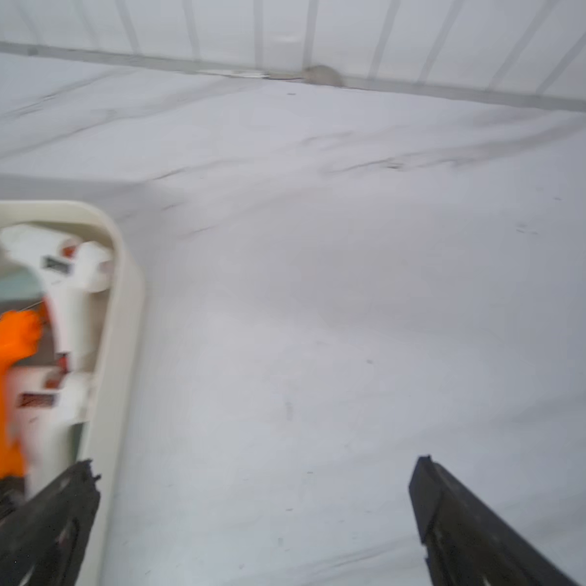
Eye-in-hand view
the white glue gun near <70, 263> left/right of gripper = left
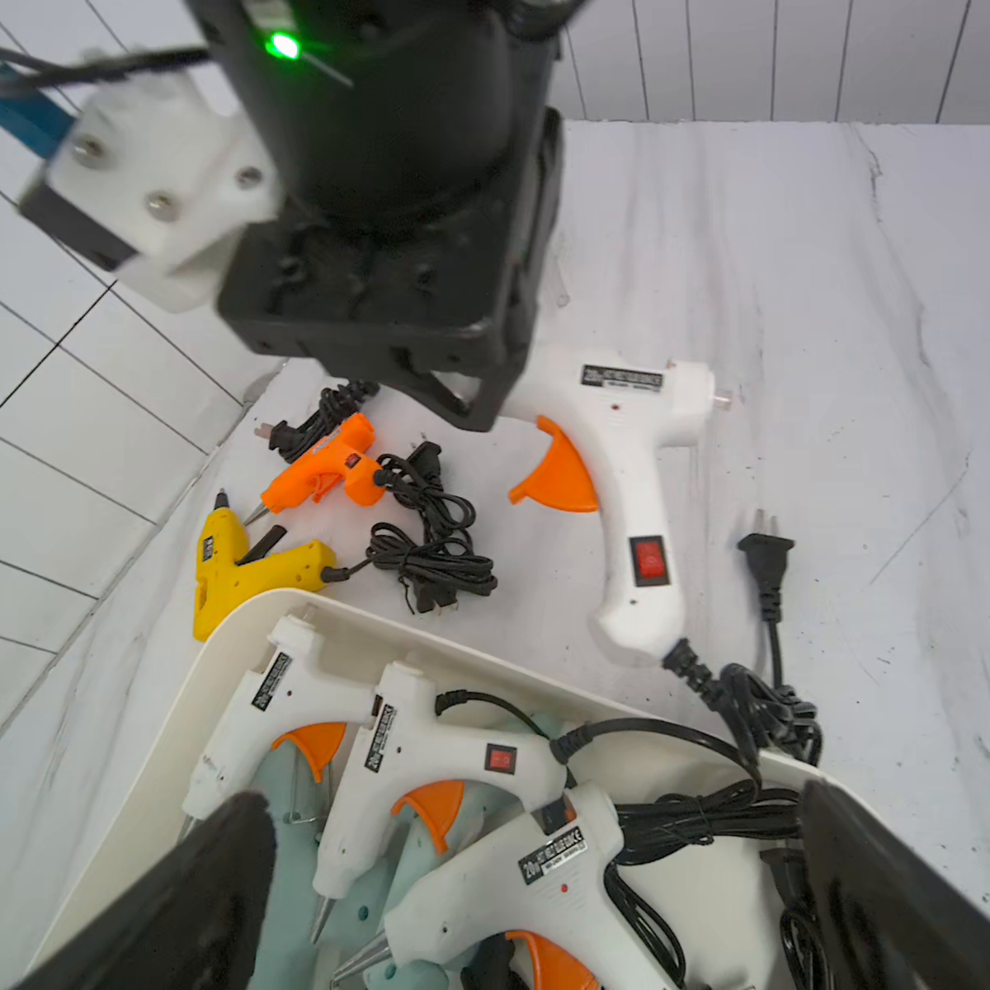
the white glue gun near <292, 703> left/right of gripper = left
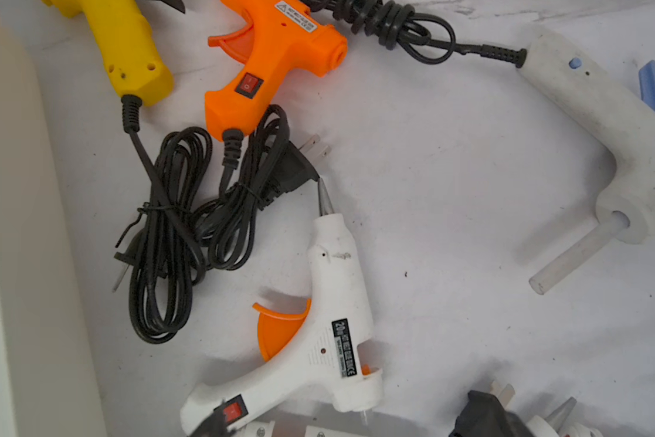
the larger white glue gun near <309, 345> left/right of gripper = left
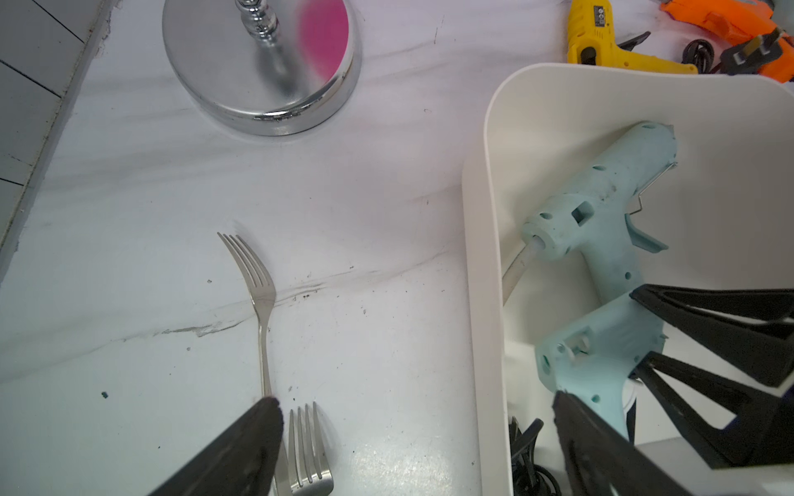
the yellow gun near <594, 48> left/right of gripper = right
